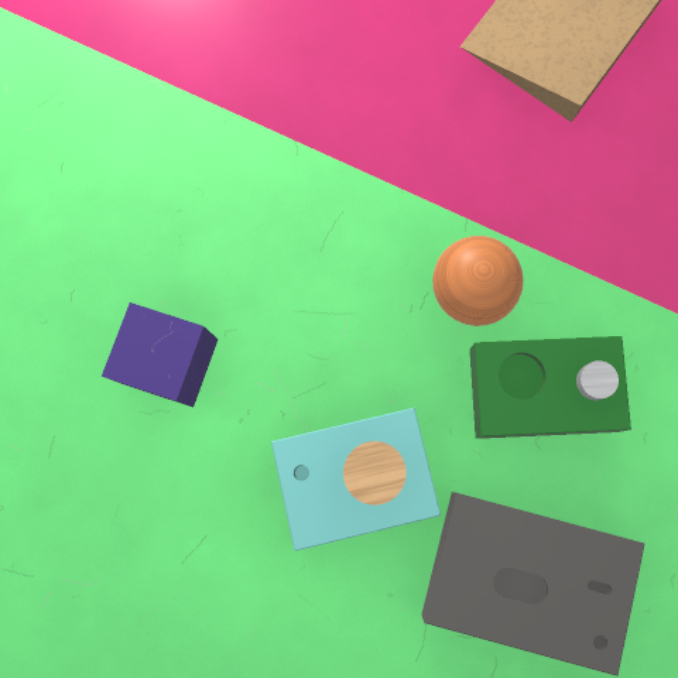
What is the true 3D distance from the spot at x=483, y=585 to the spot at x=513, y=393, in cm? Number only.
8.2

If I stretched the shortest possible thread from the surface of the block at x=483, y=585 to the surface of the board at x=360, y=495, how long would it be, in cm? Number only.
0.4

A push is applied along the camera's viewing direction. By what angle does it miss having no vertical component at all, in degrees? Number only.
80

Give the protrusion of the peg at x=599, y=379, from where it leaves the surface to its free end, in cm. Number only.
0.8

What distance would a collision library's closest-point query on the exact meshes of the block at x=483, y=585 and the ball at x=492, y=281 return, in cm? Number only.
7.3

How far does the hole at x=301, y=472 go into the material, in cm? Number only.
0.9

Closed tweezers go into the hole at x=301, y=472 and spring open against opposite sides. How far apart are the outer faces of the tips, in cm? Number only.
0.7

